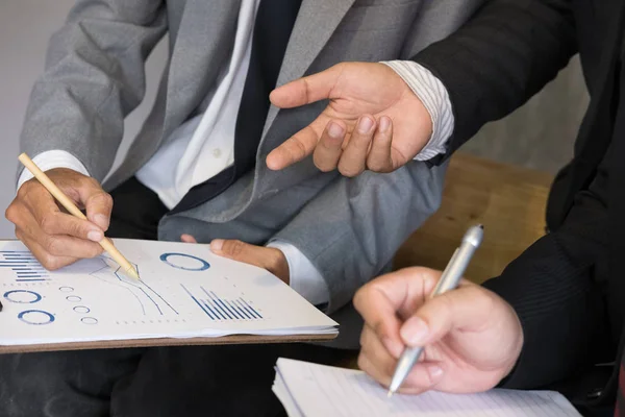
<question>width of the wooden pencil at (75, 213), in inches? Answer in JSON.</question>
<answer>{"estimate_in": 0.3}</answer>
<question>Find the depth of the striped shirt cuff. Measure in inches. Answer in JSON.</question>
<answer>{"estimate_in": 39.5}</answer>
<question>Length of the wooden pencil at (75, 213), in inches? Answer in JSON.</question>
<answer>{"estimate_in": 5.3}</answer>
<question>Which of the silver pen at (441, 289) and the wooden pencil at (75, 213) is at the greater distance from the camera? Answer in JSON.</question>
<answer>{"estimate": "wooden pencil"}</answer>
